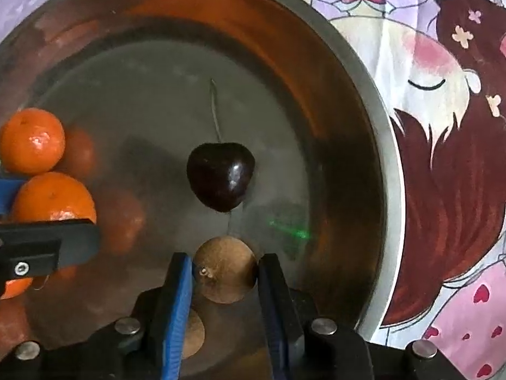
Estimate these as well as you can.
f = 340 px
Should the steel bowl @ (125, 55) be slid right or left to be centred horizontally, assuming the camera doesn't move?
right
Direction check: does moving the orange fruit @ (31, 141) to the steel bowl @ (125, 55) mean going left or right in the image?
right
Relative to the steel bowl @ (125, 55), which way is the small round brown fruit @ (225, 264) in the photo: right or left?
right
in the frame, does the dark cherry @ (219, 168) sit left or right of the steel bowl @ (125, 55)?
right
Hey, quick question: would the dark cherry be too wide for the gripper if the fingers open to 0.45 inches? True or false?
true
